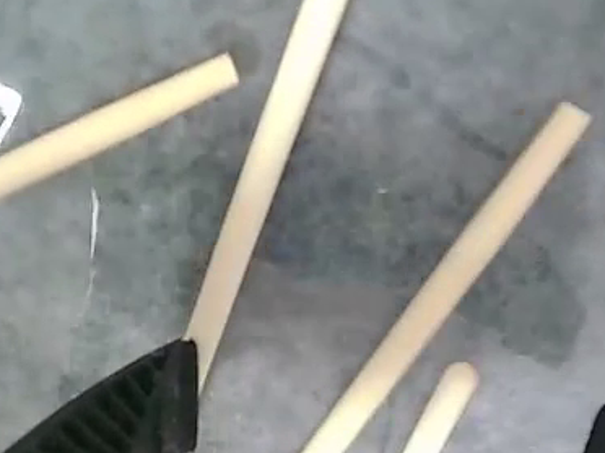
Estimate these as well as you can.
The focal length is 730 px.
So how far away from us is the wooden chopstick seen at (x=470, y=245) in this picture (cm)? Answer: Looks like 11.5 cm.
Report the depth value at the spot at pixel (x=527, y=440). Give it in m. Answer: The spot at pixel (x=527, y=440) sits about 0.132 m away.
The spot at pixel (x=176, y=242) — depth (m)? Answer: About 0.112 m from the camera.
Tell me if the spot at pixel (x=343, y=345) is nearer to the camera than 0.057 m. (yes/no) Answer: No
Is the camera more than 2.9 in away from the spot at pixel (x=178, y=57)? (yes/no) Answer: Yes
